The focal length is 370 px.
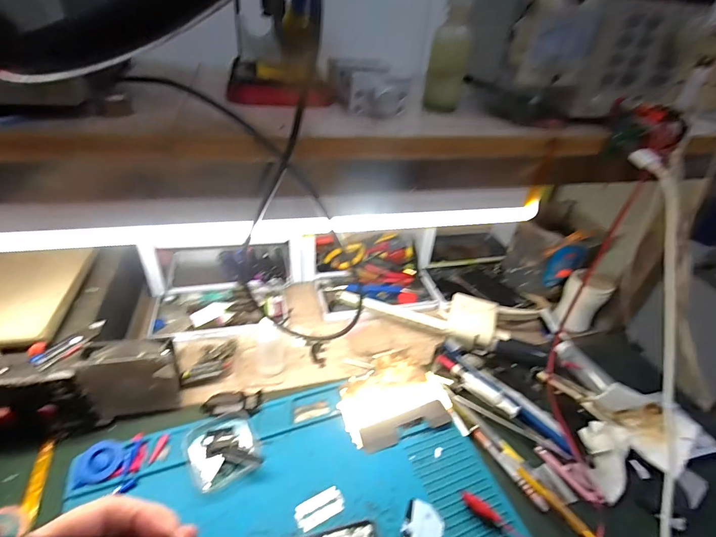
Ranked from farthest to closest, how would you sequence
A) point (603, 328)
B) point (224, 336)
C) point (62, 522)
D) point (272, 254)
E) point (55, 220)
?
1. point (272, 254)
2. point (603, 328)
3. point (224, 336)
4. point (55, 220)
5. point (62, 522)

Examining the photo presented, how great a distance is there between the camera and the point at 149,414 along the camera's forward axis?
1.310 ft

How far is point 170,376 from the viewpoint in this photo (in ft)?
1.277

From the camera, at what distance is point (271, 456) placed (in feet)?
1.218

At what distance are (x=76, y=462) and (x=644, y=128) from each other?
602 mm

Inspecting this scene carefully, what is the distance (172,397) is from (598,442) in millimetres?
458

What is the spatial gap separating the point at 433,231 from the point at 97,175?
0.467m

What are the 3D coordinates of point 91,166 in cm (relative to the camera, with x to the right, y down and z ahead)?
(-18.0, -6.9, 25.1)

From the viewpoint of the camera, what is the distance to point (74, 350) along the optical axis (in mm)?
356

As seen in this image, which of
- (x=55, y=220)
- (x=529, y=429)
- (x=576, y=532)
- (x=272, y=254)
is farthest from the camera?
(x=272, y=254)

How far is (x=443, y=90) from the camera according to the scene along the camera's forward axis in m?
0.361

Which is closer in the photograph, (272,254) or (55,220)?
(55,220)

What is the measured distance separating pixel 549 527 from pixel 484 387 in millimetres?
143

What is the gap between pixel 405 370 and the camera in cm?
45.6

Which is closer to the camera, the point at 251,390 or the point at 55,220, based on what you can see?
the point at 55,220

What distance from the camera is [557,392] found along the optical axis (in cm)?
46.0

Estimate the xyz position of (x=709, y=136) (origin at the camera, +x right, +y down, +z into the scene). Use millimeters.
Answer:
(306, -115, 324)

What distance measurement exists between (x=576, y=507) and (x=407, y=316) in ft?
0.887

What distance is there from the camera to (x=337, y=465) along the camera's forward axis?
372 millimetres

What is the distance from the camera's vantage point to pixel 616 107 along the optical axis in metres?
0.355

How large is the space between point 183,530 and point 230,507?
0.332 feet

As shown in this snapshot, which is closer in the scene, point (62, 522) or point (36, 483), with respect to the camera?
point (62, 522)

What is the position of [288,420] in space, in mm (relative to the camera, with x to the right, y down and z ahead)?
(-75, 165, 404)
